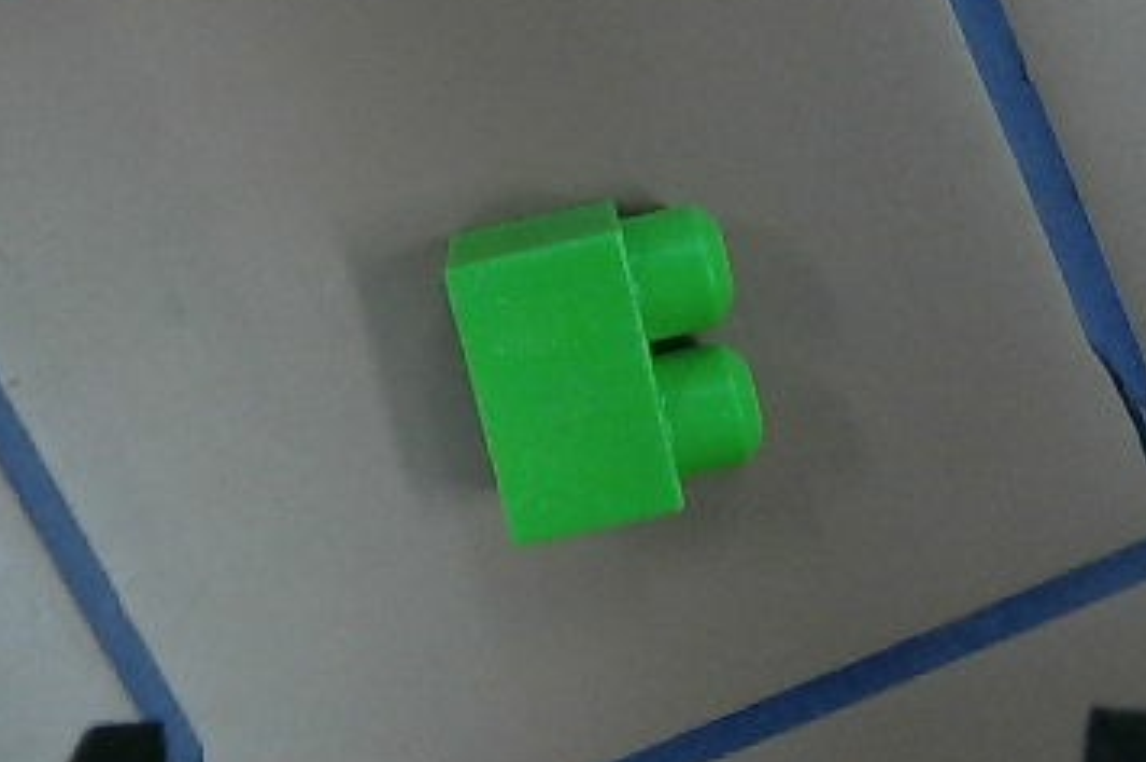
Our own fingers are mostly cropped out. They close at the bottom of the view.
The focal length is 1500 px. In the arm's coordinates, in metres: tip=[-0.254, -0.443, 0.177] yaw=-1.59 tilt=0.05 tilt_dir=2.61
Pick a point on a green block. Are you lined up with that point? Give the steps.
Green block: at (582, 372)
Going straight down, the gripper lands at: (583, 376)
Offset right in the image ~ 0.000 m
Offset up in the image ~ 0.001 m
Image right, in the arm's axes = (cos(yaw), sin(yaw)) = (cos(-1.59), sin(-1.59)) = (-0.019, -1.000)
Image up, in the arm's axes = (-sin(yaw), cos(yaw)) = (1.000, -0.019)
Move = offset right * image right + offset up * image up = 0.000 * (-0.019, -1.000) + 0.001 * (1.000, -0.019) = (0.001, 0.000) m
Goal = tip + move = (-0.254, -0.443) + (0.001, 0.000) = (-0.253, -0.443) m
Distance to move = sqrt(0.001**2 + 0.000**2) = 0.001 m
Lined up (within 0.02 m)? 0.001 < 0.02, so yes
